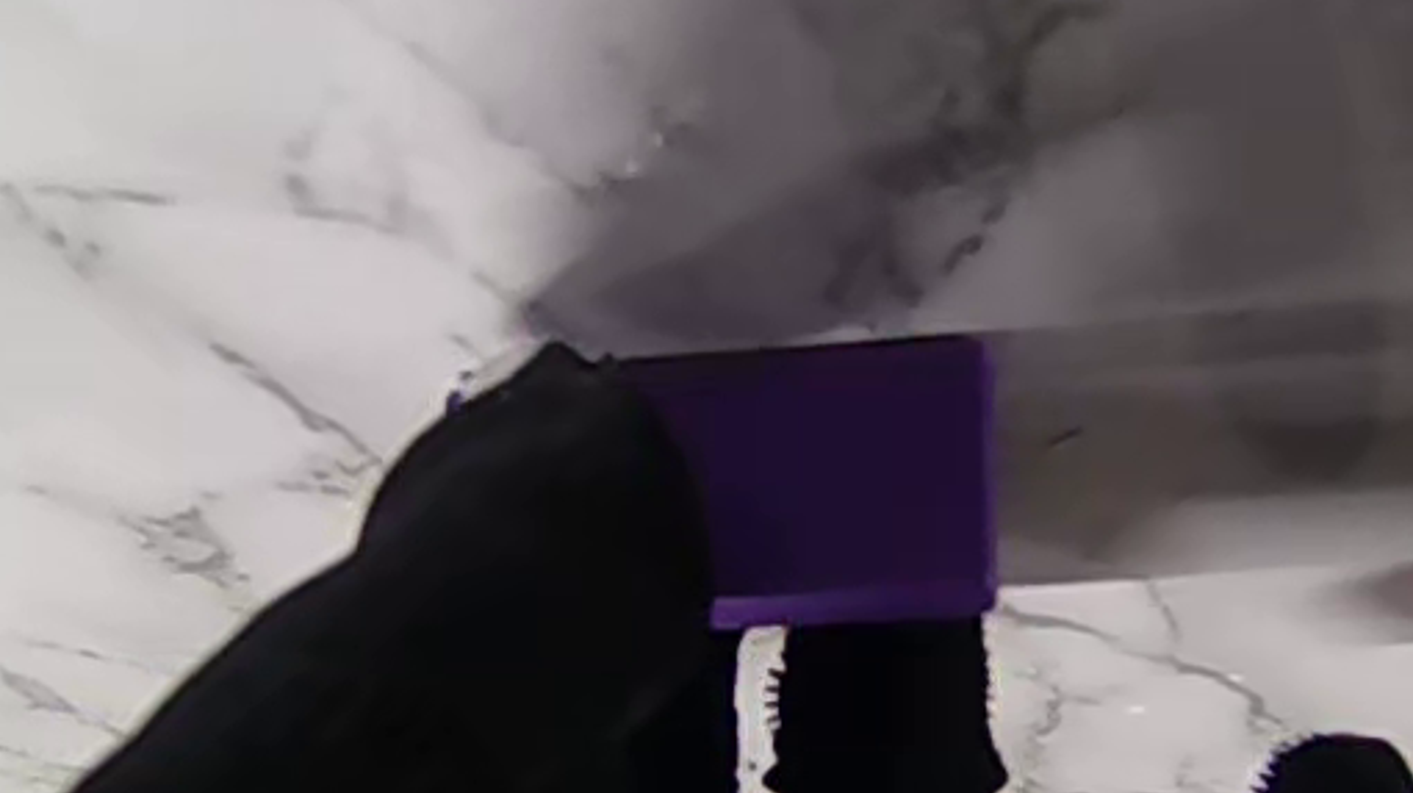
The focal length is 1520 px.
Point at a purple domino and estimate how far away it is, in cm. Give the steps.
Location: (843, 478)
Edge pixels: (803, 348), (822, 625)
Size in pixels = √((822 - 803)² + (625 - 348)²) = 278 px
Real size ≈ 2.1 cm
Distance = focal length · real size / size in pixels = 1520 · 2.1 / 278 = 11.5 cm
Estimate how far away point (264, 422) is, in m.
0.130
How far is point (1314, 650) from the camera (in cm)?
16.6
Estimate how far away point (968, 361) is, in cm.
11.3
